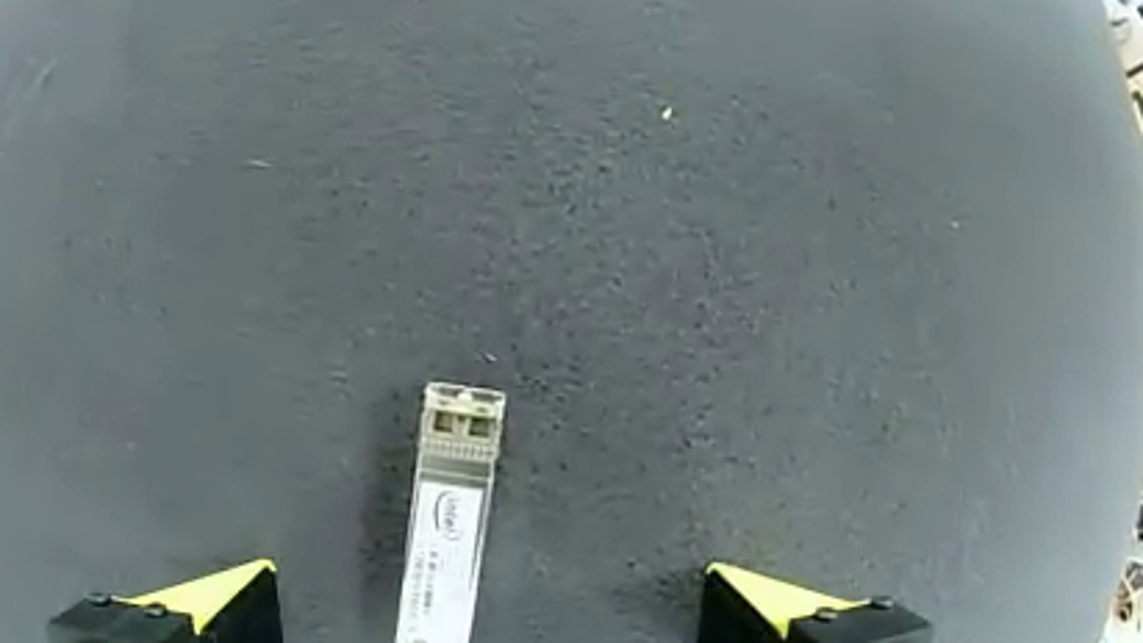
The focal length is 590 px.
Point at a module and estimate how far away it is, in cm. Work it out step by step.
Location: (448, 561)
Endpoints: (409, 527), (483, 537)
Size in the image = √((483 - 409)² + (537 - 527)²) = 75 px
Actual size ≈ 1.4 cm
Depth = focal length · actual size / size in the image = 590 · 1.4 / 75 = 11.0 cm
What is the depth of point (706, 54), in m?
0.11
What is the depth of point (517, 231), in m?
0.11
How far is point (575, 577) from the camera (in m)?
0.11
